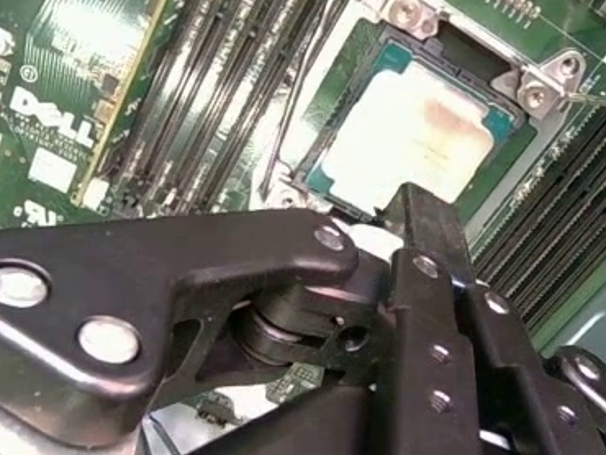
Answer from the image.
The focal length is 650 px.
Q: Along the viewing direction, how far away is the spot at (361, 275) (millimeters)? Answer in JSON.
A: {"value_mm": 115}
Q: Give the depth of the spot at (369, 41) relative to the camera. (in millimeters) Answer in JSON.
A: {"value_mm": 193}
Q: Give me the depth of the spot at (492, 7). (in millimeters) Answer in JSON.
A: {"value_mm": 185}
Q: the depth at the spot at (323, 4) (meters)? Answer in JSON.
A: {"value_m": 0.189}
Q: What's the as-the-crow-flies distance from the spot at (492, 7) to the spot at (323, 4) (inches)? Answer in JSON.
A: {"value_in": 1.9}
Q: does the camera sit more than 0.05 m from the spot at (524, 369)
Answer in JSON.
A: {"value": true}
